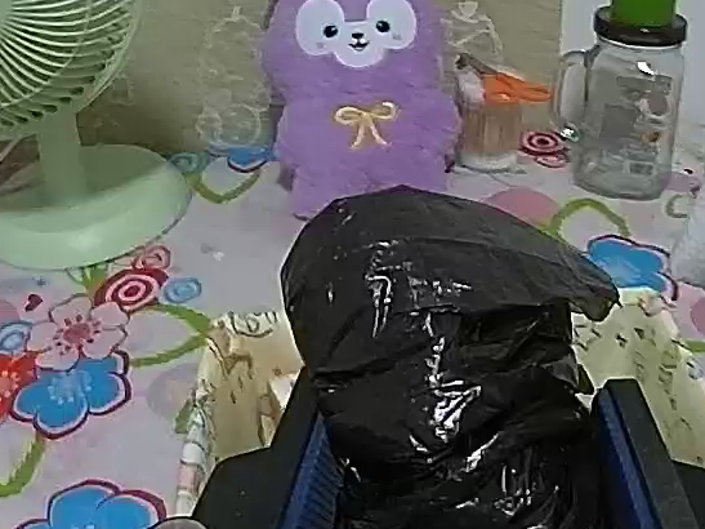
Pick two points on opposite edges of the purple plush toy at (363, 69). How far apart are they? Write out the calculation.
True size ≈ 13.5 cm
Opposite edges: (271, 84), (445, 56)
Apparent size = √((445 − 271)² + (84 − 56)²) = 176 px
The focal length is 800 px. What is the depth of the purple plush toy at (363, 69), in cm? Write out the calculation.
Depth = focal length × true size / apparent size = 800 × 13.5 / 176 = 61.4 cm
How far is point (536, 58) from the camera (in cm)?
71.3
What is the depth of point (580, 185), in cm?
64.0
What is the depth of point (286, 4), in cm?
59.1
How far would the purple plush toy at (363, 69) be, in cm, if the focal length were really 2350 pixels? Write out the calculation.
Depth = focal length × true size / apparent size = 2350 × 13.5 / 176 = 180.3 cm
